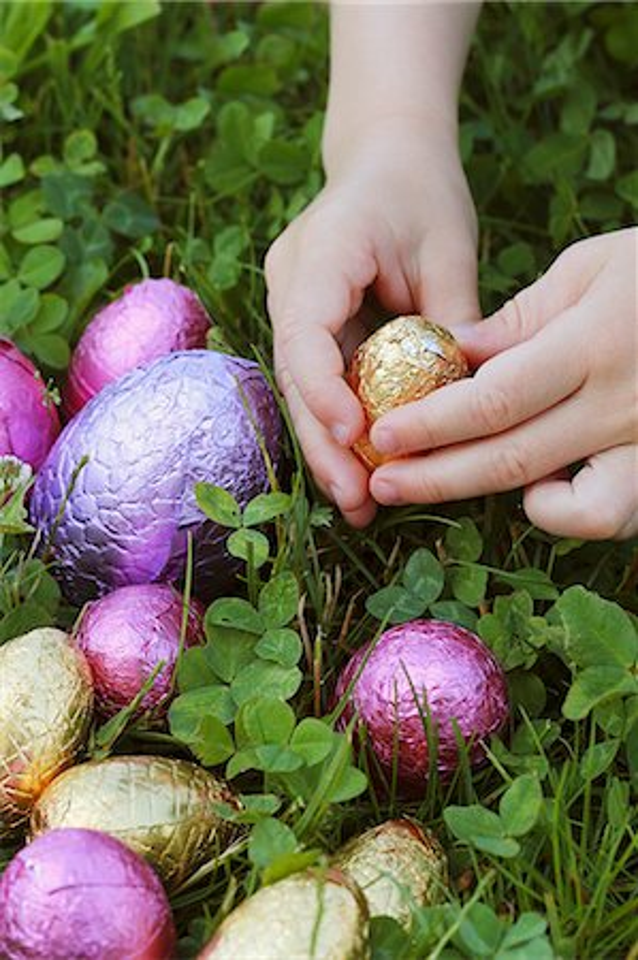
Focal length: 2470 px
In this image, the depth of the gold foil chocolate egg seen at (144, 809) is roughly 0.579 metres.
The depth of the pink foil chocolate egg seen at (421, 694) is 0.602 metres.
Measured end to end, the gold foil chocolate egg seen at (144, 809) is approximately 0.044 metres.
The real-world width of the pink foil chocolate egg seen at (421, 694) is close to 0.038 metres.
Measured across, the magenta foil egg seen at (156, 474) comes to 0.057 metres.
